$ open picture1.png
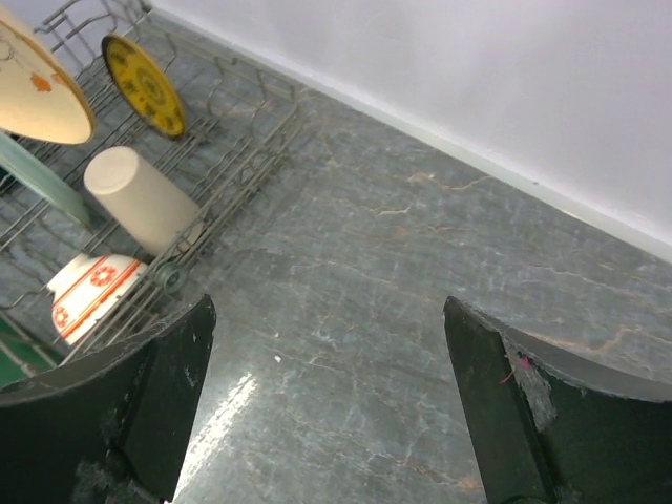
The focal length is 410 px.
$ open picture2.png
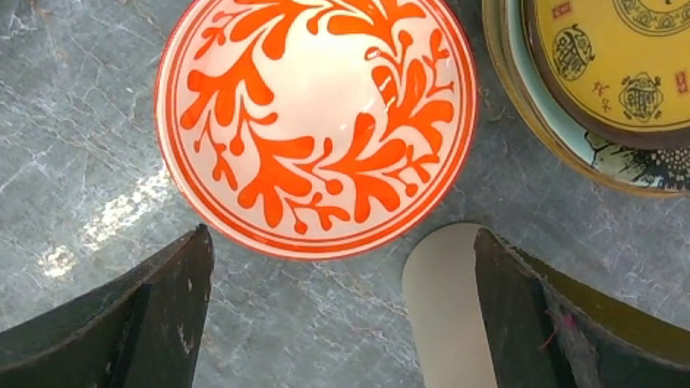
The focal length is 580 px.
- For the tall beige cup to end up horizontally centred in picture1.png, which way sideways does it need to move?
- Right.
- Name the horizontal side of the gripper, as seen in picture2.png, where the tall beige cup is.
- Right.
